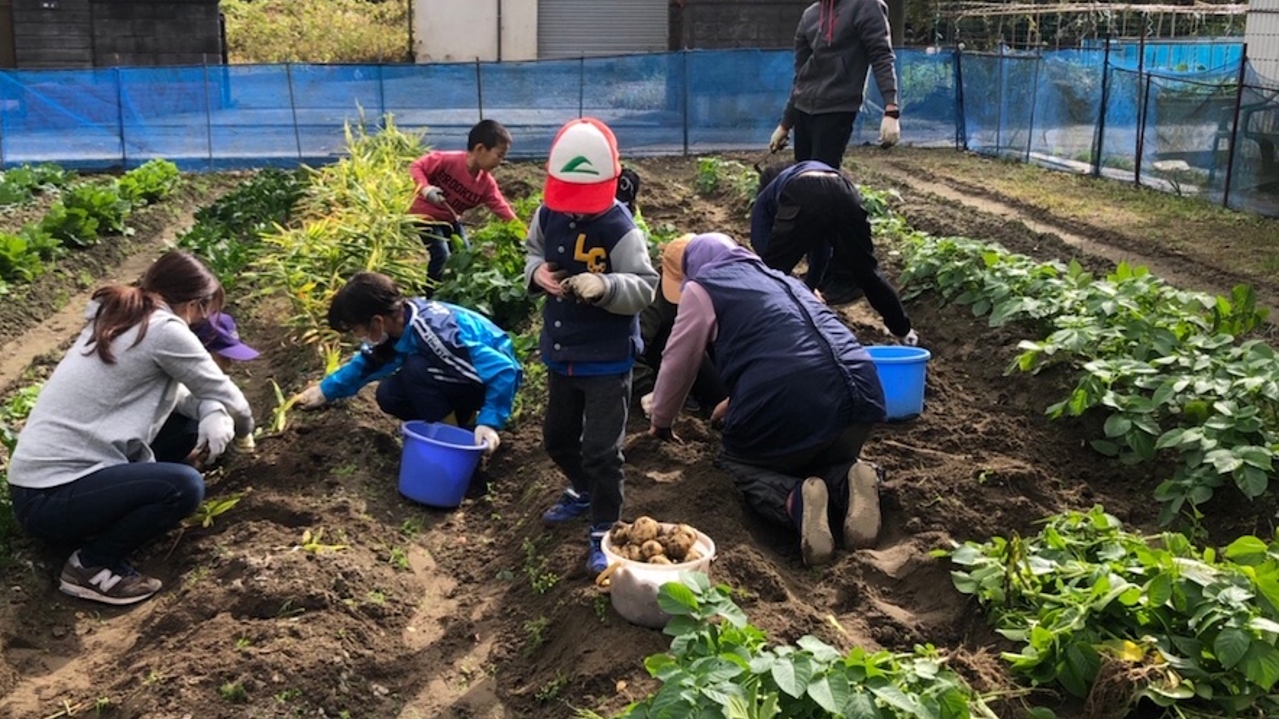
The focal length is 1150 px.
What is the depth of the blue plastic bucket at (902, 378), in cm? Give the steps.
Edge pixels: (897, 344), (897, 420)
True span ≈ 32.4 cm
Span in pixels = 420 − 344 = 76 px
Distance = focal length × true span ÷ span in pixels = 1150 × 32.4 ÷ 76 = 490.3 cm
